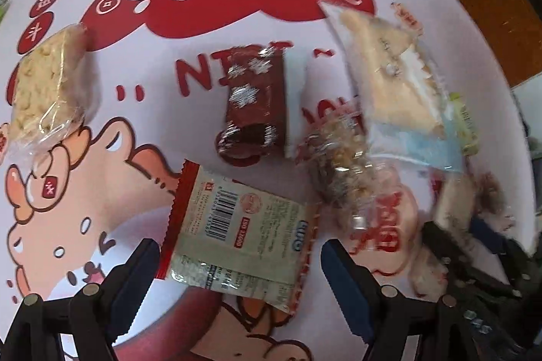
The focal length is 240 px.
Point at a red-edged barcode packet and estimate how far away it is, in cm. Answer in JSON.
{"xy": [239, 230], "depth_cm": 12.2}
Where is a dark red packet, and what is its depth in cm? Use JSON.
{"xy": [254, 104], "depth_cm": 13.5}
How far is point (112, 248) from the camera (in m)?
0.129
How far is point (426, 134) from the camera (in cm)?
14.2
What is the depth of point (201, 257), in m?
0.120
